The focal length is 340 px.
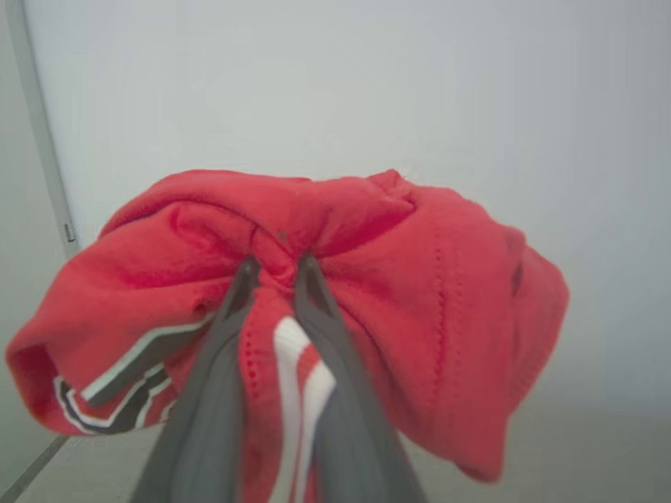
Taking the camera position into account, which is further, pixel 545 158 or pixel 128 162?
pixel 128 162

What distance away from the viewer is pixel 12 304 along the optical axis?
49.8 centimetres

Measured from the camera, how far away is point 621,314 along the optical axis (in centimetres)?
55.4

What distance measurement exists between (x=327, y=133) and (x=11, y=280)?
1.859 ft

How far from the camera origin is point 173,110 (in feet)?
1.703

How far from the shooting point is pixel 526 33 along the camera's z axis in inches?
17.26

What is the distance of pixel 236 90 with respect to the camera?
1.636ft

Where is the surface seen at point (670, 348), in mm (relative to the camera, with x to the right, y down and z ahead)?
(513, 150, 565)

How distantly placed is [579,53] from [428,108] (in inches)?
7.38

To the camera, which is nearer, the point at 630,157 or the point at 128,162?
the point at 630,157

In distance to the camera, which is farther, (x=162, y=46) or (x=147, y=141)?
(x=147, y=141)

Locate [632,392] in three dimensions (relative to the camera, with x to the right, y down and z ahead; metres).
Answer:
(0.483, 0.230, 0.599)

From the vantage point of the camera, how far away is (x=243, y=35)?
47.0 cm

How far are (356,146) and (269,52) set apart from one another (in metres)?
0.185

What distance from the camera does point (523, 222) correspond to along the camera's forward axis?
0.521 m

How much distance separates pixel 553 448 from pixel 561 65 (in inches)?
17.80

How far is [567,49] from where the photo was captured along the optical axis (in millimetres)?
440

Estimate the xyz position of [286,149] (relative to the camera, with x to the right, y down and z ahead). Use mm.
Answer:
(-77, -159, 522)

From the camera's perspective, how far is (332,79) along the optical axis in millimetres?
480

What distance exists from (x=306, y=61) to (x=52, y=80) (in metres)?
0.457

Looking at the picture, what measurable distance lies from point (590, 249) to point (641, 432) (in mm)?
236
